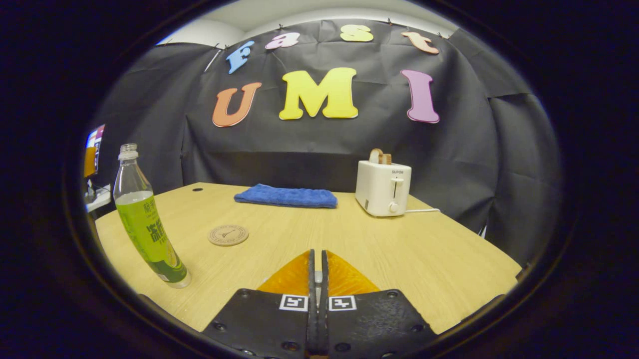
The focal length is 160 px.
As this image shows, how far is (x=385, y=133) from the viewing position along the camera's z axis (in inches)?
22.69

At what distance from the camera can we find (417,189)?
618 millimetres

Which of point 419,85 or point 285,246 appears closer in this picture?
point 285,246

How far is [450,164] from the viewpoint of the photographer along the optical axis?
1.745 ft

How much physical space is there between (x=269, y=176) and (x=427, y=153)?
705 millimetres

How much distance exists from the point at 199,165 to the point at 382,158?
961mm

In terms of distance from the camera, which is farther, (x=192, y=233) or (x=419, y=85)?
(x=419, y=85)

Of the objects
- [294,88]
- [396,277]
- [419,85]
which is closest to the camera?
[396,277]

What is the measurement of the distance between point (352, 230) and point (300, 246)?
0.135m

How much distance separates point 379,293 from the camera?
0.066 meters

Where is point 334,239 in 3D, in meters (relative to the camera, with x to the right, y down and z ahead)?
(0.027, 0.129, 0.304)

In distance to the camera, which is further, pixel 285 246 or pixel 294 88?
pixel 294 88

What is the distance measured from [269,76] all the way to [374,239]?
910 millimetres

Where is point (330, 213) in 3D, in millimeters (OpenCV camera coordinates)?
(28, 98, 454)

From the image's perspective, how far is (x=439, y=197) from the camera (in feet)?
1.895

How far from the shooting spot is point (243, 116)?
2.157ft

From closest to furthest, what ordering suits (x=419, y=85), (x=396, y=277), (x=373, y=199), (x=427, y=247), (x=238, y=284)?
(x=238, y=284) < (x=396, y=277) < (x=427, y=247) < (x=373, y=199) < (x=419, y=85)

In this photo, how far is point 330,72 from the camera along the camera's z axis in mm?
565

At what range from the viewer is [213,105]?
2.199ft

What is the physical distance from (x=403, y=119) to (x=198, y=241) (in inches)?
30.92

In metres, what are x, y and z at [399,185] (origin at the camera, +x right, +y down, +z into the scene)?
(0.211, 0.005, 0.395)

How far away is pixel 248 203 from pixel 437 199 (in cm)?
77.4

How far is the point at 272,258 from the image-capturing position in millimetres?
224
